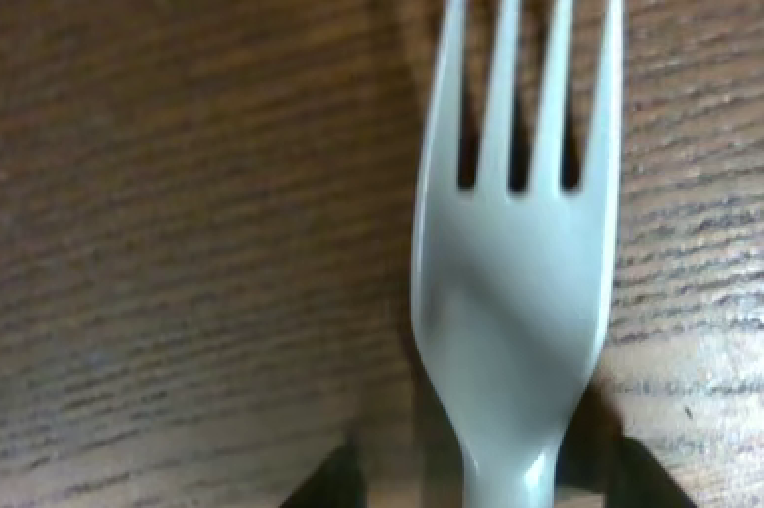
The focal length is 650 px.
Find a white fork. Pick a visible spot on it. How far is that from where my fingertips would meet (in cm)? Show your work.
Where the fingertips would meet: pixel (467, 476), depth: about 9.5 cm
White fork: pixel (510, 249), depth: about 8.3 cm
Ahead = object depth - fingertip depth = 8.3 - 9.5 = -1.2 cm
Right of the fingertips: about 0.6 cm
Down from the fingertips: about -3.4 cm
Total distance = sqrt(ahead^2 + right^2 + down^2) = sqrt((-1.2)^2 + 0.6^2 + (-3.4)^2) = 3.7 cm
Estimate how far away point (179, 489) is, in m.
0.10
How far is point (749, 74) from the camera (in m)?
0.08
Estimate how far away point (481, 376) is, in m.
0.09
